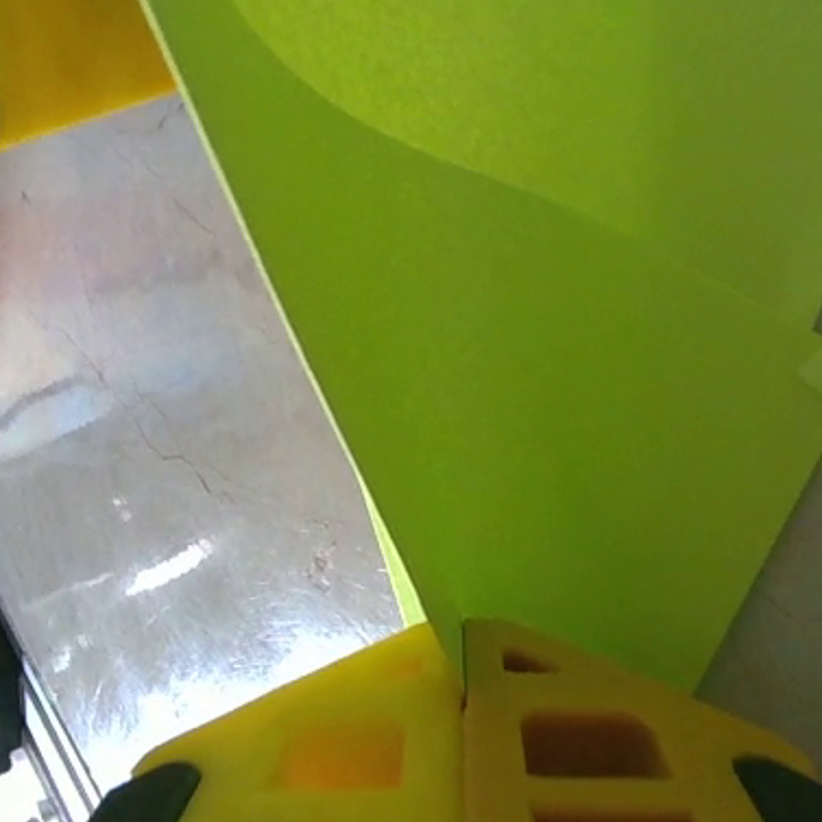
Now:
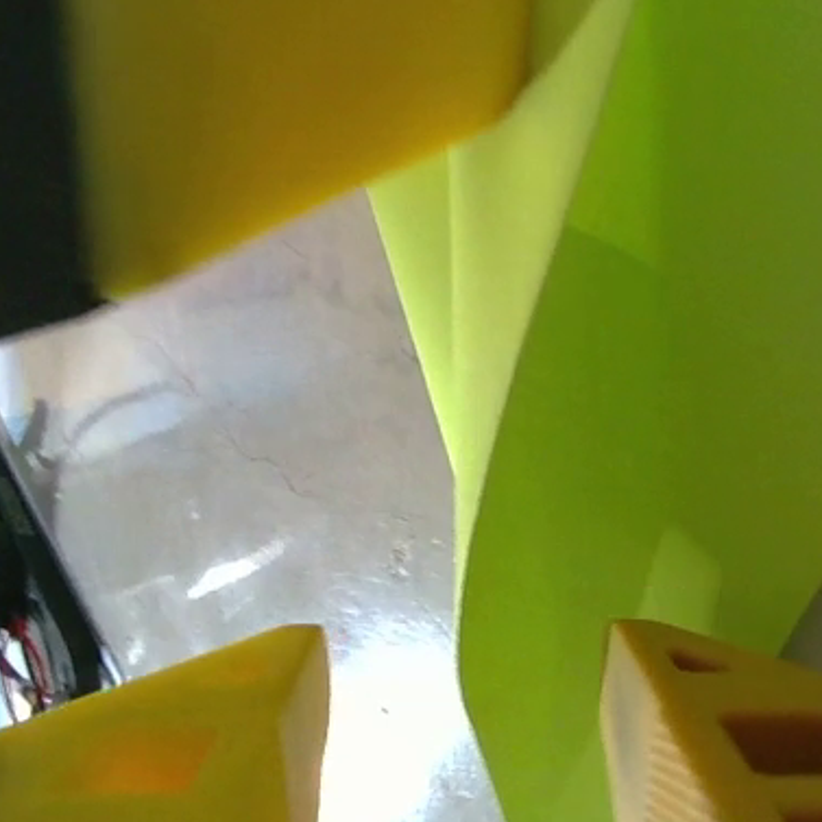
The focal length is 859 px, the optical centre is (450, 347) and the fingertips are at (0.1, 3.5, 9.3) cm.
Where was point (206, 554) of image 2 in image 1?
[122, 560]
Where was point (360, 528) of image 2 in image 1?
[280, 533]
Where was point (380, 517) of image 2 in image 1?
[300, 522]
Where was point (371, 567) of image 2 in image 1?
[292, 576]
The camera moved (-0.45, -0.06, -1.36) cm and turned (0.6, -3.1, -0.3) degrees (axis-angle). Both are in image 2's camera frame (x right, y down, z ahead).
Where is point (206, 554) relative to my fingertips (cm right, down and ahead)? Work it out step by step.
In image 1: (122, 560)
Lens distortion: small
Corrected for the turn = (122, 560) rotated by (-0.6, 3.1, 0.3) degrees = (172, 564)
Shift in x = 172 - 206 = -34 px
Pixels from centre = 172 - 450 = -278 px
Depth = (focal length × move right - pixels from centre × move ahead) / shift = (859 × (-0.45) - (-278) × (-1.36)) / (-34) = (-386.55 - 378.08) / (-34) = -764.63 / (-34) = 22.5 cm
Right of the camera = (x - centre x) × depth / focal length = (206 - 450) × 22.5 / 859 = -6.4 cm
Down from the camera = (y - centre y) × depth / focal length = (554 - 347) × 22.5 / 859 = 5.4 cm
From the fingertips = (right, down, depth) - fingertips = (-6.4, 5.4, 22.5) - (0.1, 3.5, 9.3) = (-6.5, 1.9, 13.2) cm
Between the fingers? no
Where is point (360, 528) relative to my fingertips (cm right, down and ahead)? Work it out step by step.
In image 1: (280, 533)
Lens distortion: small
Corrected for the turn = (280, 533) rotated by (-0.6, 3.1, 0.3) degrees = (327, 540)
Shift in x = 327 - 360 = -33 px
Pixels from centre = 327 - 450 = -123 px
Depth = (focal length × move right - pixels from centre × move ahead) / shift = (859 × (-0.45) - (-123) × (-1.36)) / (-33) = (-386.55 - 167.28) / (-33) = -553.83 / (-33) = 16.8 cm
Right of the camera = (x - centre x) × depth / focal length = (360 - 450) × 16.8 / 859 = -1.8 cm
Down from the camera = (y - centre y) × depth / focal length = (528 - 347) × 16.8 / 859 = 3.5 cm
From the fingertips = (right, down, depth) - fingertips = (-1.8, 3.5, 16.8) - (0.1, 3.5, 9.3) = (-1.9, 0.0, 7.5) cm
Between the fingers? no
